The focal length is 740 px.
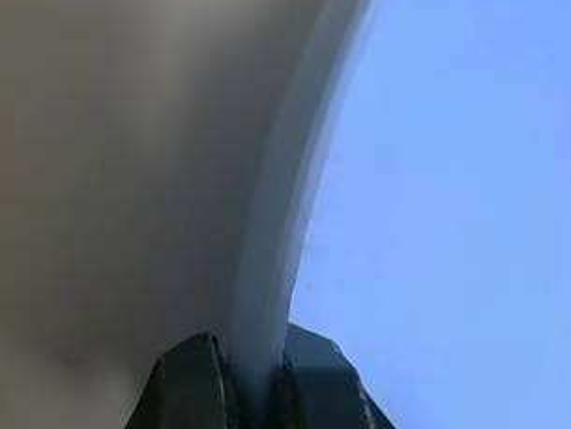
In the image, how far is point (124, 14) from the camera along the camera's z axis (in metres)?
0.109

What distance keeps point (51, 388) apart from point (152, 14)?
57 mm

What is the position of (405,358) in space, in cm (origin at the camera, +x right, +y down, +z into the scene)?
(2.0, 2.5, 12.8)

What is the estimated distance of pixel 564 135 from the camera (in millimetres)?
162

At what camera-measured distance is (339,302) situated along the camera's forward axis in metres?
0.116

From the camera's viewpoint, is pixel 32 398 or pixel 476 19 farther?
pixel 476 19

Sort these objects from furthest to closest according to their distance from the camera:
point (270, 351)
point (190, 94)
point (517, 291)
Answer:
point (517, 291) → point (190, 94) → point (270, 351)

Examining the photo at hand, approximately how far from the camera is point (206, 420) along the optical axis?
0.070m

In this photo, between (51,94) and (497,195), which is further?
(497,195)

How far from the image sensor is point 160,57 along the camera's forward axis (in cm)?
11.3

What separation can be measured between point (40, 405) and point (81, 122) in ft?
0.130

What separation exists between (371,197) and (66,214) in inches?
1.89

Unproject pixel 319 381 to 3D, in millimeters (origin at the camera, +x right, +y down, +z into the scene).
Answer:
(3, 17, 75)

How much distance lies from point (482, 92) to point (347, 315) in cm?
5.0

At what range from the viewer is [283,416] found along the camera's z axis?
72 mm

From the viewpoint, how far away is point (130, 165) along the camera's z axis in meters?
0.107

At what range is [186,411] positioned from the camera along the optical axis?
0.070m

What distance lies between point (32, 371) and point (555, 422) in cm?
12.2

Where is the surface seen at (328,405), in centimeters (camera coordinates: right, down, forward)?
(0.4, 1.9, 7.2)

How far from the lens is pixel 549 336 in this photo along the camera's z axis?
0.164 meters

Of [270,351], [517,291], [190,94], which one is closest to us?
[270,351]

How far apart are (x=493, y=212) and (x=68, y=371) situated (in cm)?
8.5
